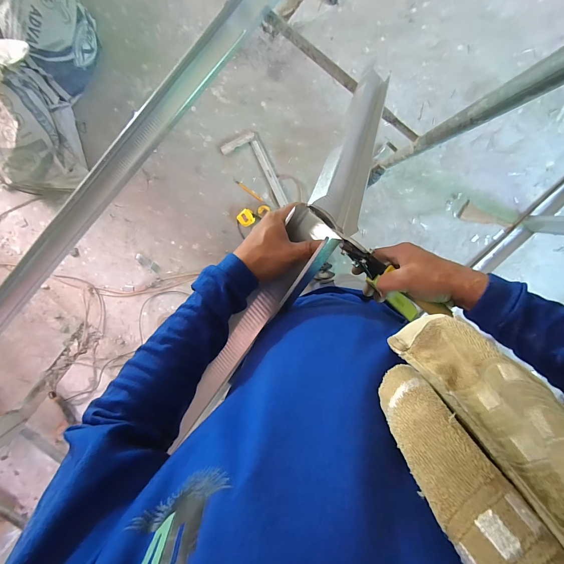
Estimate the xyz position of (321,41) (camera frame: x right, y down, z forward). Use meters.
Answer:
(0.156, -0.956, 1.143)

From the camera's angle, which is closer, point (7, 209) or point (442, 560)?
point (442, 560)

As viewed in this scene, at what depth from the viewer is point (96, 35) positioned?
111.1cm

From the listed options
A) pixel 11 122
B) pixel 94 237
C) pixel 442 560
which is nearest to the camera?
pixel 442 560

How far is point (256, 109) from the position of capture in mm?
1181

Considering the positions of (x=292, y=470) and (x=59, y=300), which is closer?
(x=292, y=470)

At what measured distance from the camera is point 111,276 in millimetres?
1333

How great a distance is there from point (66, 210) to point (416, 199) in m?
1.245

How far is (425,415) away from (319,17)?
1445 millimetres

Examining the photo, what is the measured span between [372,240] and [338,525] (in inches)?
48.56

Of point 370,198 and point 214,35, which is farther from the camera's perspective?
point 370,198

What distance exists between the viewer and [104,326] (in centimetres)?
138.5

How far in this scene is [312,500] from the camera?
0.145 m

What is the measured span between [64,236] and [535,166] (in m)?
1.696

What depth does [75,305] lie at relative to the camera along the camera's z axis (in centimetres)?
136.6

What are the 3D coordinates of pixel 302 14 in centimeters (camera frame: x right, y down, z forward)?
(8.0, -103.5, 111.3)

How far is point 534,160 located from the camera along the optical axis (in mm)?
1153

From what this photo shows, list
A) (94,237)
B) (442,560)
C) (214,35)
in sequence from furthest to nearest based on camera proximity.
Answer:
(94,237) → (214,35) → (442,560)

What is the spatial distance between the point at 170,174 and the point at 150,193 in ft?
0.409

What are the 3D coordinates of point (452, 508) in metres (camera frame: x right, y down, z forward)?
(0.079, 0.105, 0.133)

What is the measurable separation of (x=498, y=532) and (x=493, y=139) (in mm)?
1452

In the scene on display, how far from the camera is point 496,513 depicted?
0.413 ft

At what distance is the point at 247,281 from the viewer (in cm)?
37.2
